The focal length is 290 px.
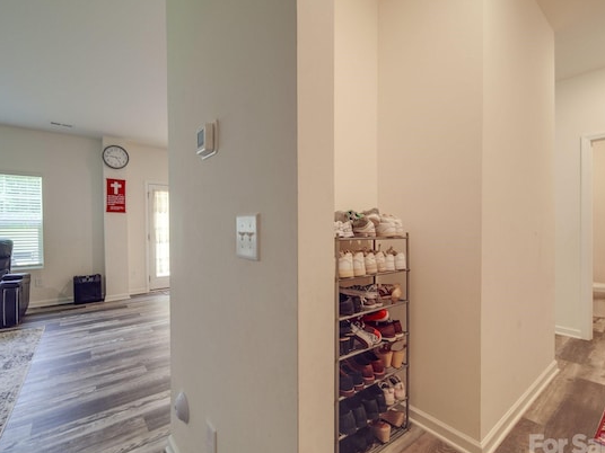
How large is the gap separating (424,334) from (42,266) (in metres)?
5.21

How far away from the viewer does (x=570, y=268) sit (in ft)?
10.2

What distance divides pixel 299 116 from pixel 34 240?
5281 mm

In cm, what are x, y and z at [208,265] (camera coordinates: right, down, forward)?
(-36, 15, 106)

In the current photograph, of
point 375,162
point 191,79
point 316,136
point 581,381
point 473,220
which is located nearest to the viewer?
point 316,136

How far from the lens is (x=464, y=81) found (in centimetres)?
153

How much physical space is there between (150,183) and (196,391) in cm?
476

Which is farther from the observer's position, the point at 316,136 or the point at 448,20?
the point at 448,20

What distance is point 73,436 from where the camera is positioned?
61.4 inches

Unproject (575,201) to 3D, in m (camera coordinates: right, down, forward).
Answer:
(2.69, -0.25, 3.06)

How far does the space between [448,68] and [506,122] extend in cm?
47

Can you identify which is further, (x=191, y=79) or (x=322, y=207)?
(x=191, y=79)

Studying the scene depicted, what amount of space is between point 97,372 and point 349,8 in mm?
3194

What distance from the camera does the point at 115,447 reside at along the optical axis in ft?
4.89

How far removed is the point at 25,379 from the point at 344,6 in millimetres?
3453

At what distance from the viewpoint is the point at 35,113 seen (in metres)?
3.48

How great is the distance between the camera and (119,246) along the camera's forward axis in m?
4.61

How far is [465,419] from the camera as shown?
59.9 inches

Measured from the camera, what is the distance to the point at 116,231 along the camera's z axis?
4.58 meters

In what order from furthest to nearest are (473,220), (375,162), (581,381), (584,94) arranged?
(584,94) > (581,381) > (375,162) > (473,220)

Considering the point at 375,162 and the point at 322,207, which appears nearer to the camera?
the point at 322,207

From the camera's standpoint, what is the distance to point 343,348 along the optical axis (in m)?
1.39

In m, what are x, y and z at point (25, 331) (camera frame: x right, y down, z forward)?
(-3.15, 1.20, 3.07)
